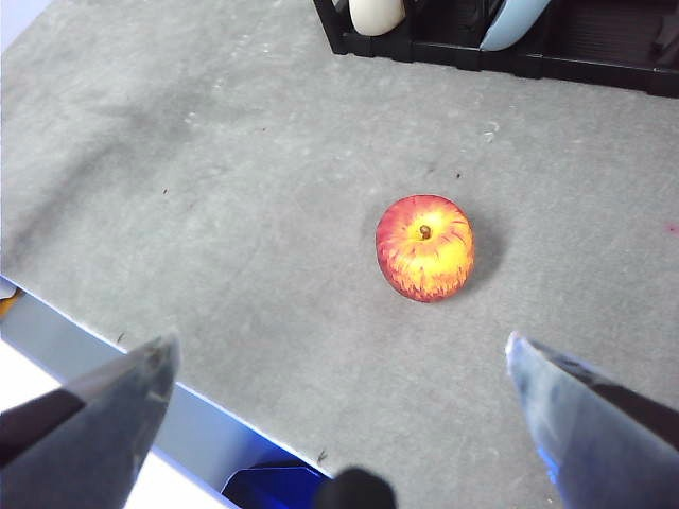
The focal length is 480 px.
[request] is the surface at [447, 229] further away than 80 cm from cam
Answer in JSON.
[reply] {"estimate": false}
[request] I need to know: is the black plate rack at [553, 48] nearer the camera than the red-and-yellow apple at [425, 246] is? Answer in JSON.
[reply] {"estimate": false}
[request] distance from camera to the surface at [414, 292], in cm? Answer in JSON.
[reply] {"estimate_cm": 33.0}
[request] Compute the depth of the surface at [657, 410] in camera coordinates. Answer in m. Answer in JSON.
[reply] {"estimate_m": 0.091}
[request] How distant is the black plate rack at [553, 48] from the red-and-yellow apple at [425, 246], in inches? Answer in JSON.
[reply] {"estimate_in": 9.8}
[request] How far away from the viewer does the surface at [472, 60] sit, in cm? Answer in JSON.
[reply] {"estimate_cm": 45.0}
